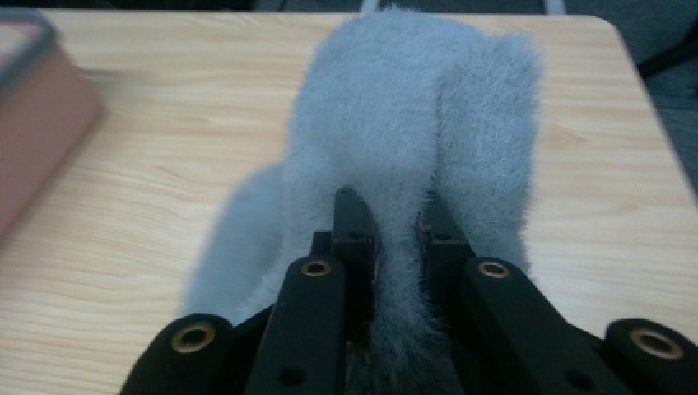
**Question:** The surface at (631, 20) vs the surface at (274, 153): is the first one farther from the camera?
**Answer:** yes

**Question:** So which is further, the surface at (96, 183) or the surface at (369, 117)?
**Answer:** surface at (96, 183)

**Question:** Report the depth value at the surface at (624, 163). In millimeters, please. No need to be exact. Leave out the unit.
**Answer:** 273

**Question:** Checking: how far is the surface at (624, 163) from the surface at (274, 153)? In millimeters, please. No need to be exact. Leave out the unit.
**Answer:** 278

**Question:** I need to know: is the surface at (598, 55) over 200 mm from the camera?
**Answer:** yes

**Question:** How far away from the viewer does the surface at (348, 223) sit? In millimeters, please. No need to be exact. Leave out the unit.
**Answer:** 84

